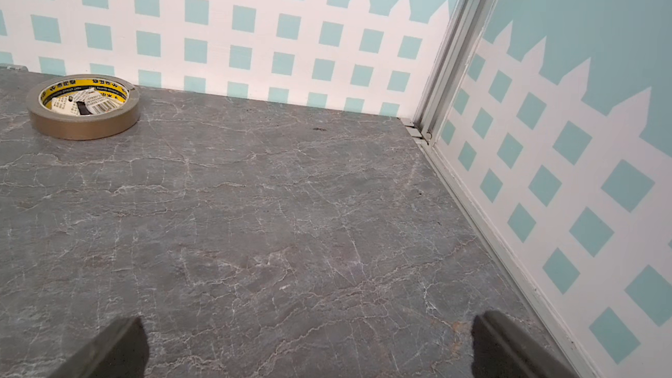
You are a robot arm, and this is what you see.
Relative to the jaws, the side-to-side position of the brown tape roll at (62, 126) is 23.8 centimeters left.
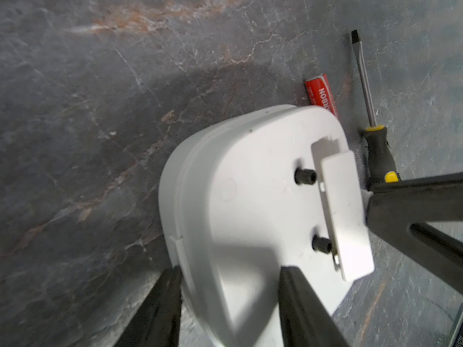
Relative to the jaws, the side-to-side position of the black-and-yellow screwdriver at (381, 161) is 12.3 centimeters right.
